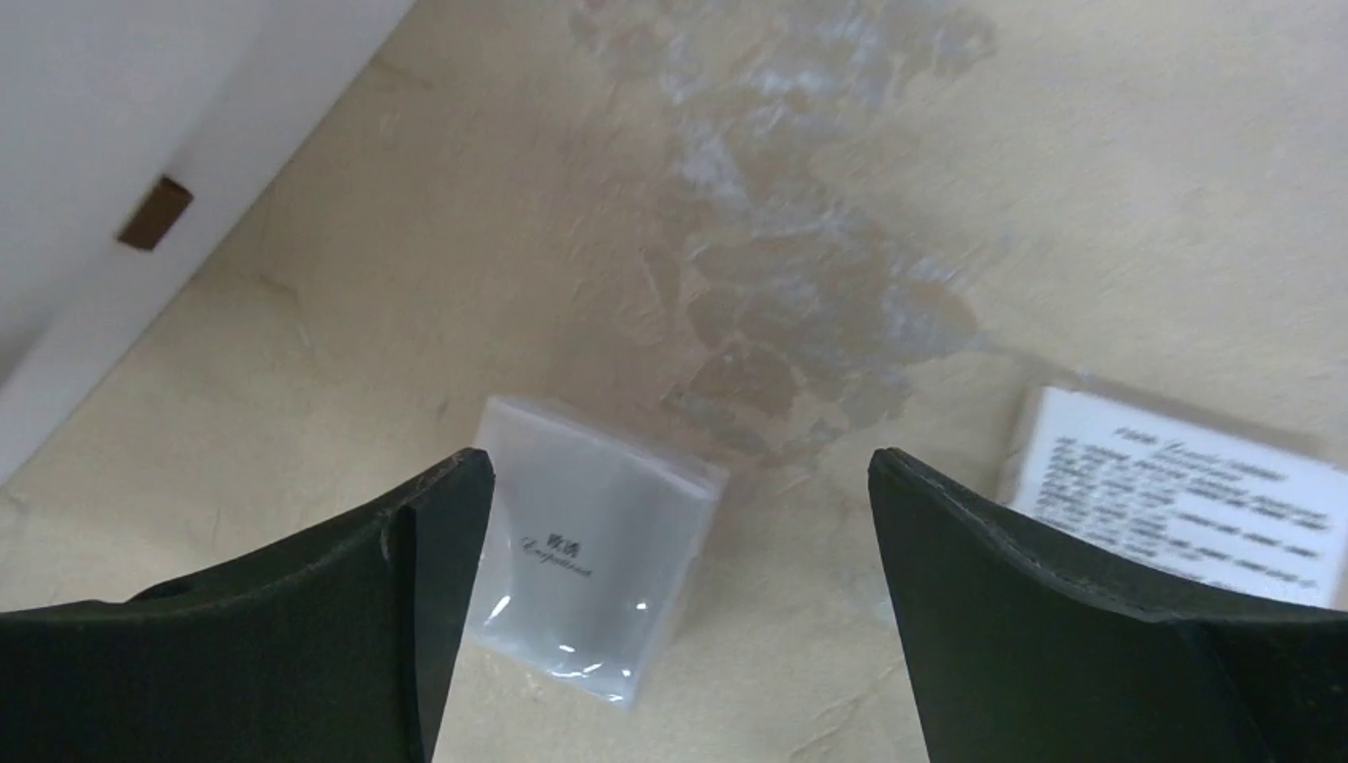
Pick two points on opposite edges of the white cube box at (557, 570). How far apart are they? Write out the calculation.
Real size ≈ 5.6 cm
Opposite edges: (521, 661), (612, 432)
Size in the image = √((612 − 521)² + (661 − 432)²) = 246 px
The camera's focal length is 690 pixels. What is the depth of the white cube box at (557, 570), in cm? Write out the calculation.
Depth = focal length × real size / size in the image = 690 × 5.6 / 246 = 15.7 cm
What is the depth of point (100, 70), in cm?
15.3
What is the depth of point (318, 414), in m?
0.217
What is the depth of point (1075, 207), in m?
0.191
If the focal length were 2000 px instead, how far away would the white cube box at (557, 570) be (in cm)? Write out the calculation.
Depth = focal length × real size / size in the image = 2000 × 5.6 / 246 = 45.5 cm
